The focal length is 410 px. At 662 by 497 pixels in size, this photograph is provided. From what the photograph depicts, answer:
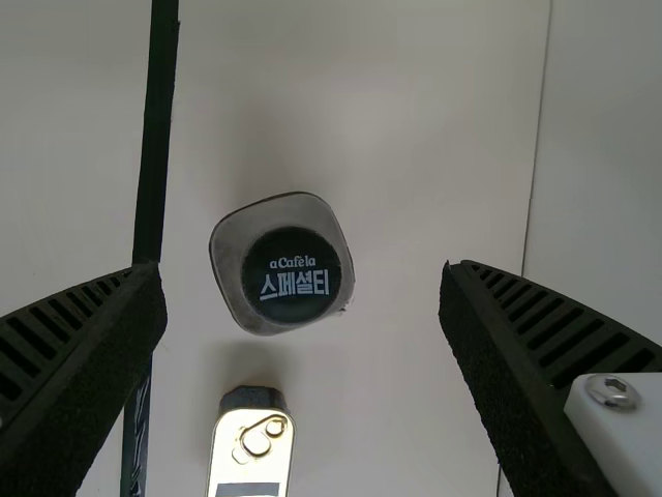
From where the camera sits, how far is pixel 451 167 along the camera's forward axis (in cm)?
33.8

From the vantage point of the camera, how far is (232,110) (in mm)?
305

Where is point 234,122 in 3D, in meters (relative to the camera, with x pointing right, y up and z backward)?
(-0.073, 0.094, -0.305)

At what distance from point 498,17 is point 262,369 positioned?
1.147 feet

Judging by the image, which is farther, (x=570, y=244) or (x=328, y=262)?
(x=570, y=244)

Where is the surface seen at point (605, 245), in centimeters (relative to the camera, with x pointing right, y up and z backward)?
(18.8, 0.1, -27.7)

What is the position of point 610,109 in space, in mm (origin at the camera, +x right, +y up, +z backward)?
(195, 97, -281)

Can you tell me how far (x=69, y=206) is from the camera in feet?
0.945

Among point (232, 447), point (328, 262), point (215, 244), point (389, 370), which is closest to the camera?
point (328, 262)

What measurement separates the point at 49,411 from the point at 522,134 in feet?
1.229

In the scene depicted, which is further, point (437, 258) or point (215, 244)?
point (437, 258)

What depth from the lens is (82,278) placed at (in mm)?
292

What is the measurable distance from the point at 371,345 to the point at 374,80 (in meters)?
0.214

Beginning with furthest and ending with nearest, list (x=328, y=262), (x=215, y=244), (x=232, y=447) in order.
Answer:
(x=232, y=447) → (x=215, y=244) → (x=328, y=262)

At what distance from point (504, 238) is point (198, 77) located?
28.0 centimetres

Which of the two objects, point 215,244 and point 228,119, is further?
point 228,119

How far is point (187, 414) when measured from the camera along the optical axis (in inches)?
12.20

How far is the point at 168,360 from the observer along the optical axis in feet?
1.002

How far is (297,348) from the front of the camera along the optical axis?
0.323 meters

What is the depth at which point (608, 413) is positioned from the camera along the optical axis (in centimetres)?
5.7

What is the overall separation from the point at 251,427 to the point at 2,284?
202 mm

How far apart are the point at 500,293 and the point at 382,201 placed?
23.6cm

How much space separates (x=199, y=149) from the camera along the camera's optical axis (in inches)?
11.88
